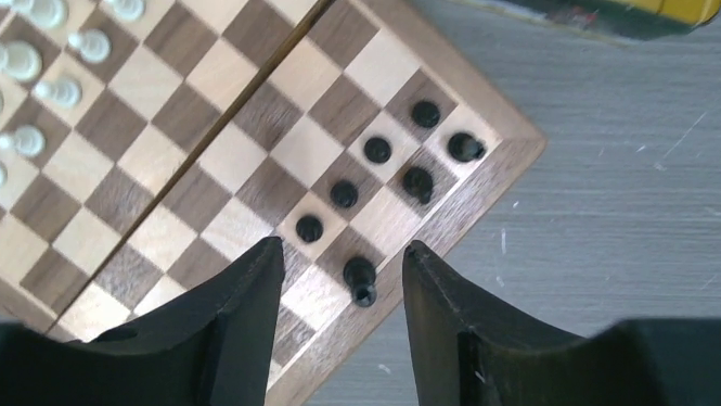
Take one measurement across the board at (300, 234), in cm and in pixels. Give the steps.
Actual size ≈ 14.1 cm
Edge pixels: (208, 147), (386, 314)
Size in pixels = sqrt((386 - 208)^2 + (314 - 147)^2) = 244 px
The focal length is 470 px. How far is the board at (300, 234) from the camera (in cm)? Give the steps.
Depth = focal length * actual size / size in pixels = 470 * 14.1 / 244 = 27.2 cm
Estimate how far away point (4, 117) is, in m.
0.26
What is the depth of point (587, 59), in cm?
28.7
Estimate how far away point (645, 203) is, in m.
0.30
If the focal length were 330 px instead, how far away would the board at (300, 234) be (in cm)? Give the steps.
Depth = focal length * actual size / size in pixels = 330 * 14.1 / 244 = 19.1 cm
